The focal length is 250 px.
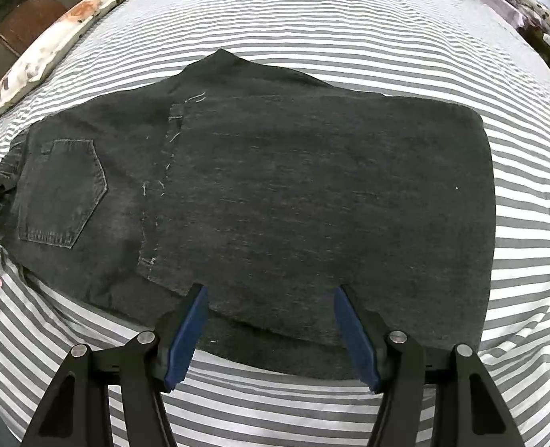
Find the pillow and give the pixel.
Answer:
(52,42)

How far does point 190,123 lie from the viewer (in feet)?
0.63

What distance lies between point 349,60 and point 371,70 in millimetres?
25

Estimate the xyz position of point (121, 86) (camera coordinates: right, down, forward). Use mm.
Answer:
(-184, -166, 219)

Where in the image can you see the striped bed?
(312,21)

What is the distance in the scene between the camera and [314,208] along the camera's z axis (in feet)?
0.53

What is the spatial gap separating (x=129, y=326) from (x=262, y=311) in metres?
0.11

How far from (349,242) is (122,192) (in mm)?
183

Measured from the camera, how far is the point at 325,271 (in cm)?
15.2

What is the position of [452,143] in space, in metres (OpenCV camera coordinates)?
(0.147, -0.067, 0.157)

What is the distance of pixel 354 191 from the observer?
0.534 feet

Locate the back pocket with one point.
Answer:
(60, 190)

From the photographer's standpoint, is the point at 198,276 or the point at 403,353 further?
the point at 198,276

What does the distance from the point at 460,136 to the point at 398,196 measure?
0.09 m

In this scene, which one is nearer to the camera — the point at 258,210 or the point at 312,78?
the point at 258,210

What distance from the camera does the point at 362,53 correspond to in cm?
20.3

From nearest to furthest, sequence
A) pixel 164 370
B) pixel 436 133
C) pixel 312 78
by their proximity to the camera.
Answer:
pixel 164 370, pixel 436 133, pixel 312 78

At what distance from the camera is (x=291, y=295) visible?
0.15 meters

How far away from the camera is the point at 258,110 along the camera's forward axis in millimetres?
188

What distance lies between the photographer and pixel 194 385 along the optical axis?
0.14 m
